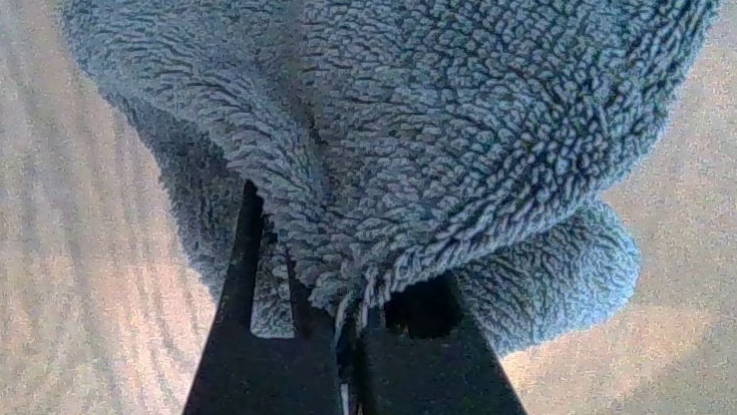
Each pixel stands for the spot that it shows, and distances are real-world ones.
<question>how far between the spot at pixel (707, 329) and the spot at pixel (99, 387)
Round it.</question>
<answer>About 0.29 metres</answer>
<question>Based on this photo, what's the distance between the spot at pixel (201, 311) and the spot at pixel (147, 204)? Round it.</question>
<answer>About 0.06 metres</answer>
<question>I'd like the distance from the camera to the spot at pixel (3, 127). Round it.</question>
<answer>About 0.21 metres</answer>
